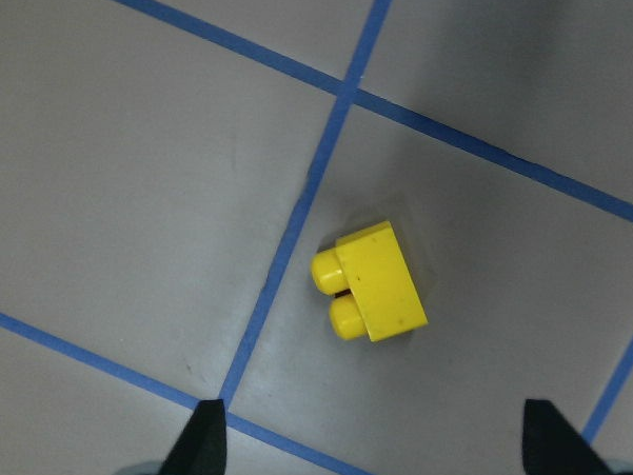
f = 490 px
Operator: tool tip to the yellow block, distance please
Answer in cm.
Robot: 13.7 centimetres
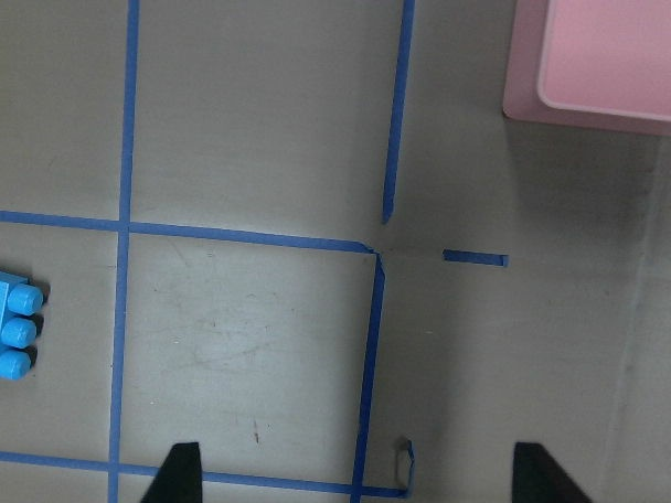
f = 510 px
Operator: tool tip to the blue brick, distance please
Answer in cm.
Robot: 41.6 centimetres
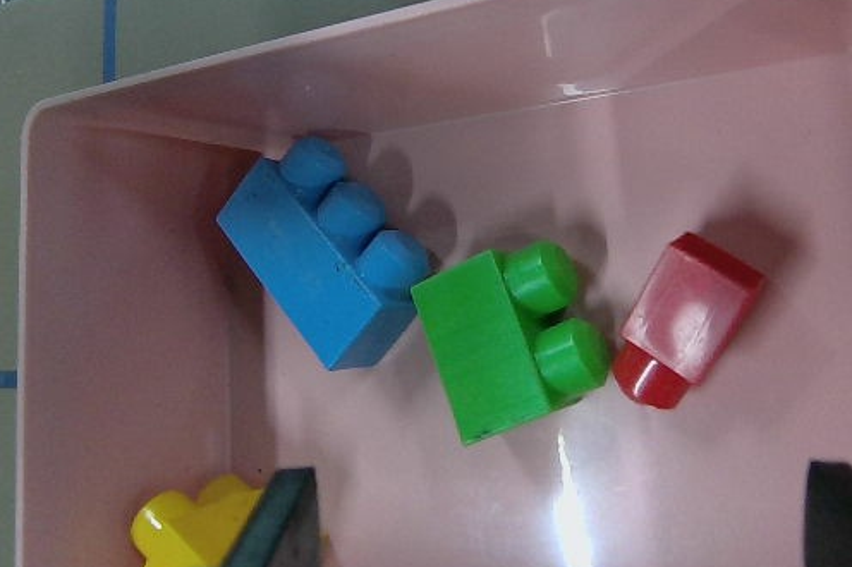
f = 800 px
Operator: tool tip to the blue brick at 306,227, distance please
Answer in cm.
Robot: 20.8 centimetres
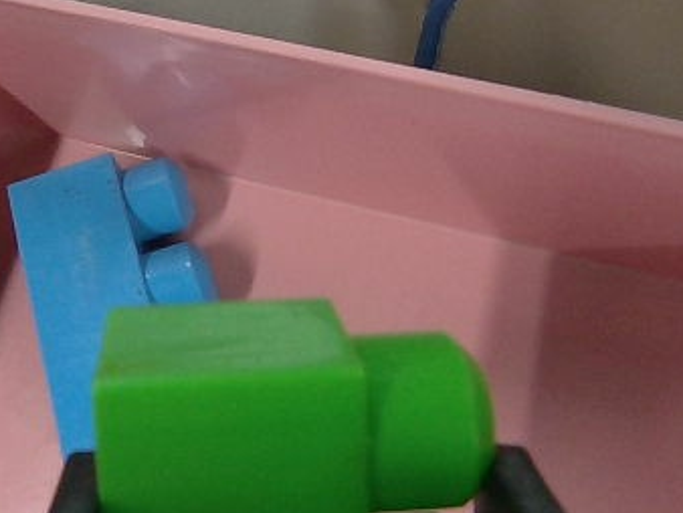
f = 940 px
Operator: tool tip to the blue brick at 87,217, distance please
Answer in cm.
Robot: 16.7 centimetres
